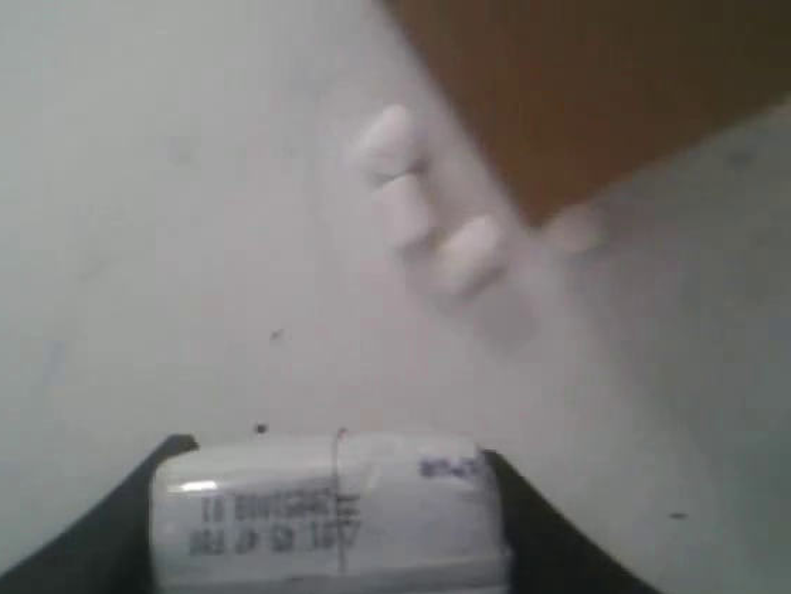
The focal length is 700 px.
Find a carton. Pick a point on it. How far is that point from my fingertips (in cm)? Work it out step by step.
Where the fingertips would meet: at (332, 497), depth ≈ 12.0 cm
Carton: at (331, 532), depth ≈ 7.9 cm
Forward = object depth - fingertip depth = 7.9 - 12.0 = -4.1 cm
Right of the fingertips ≈ 0.0 cm
Down from the fingertips ≈ -0.7 cm
Distance = sqrt(forward^2 + right^2 + down^2) = sqrt((-4.1)^2 + 0.0^2 + (-0.7)^2) = 4.2 cm
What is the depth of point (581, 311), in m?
0.34
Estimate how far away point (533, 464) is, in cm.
32.6
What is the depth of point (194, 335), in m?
0.33
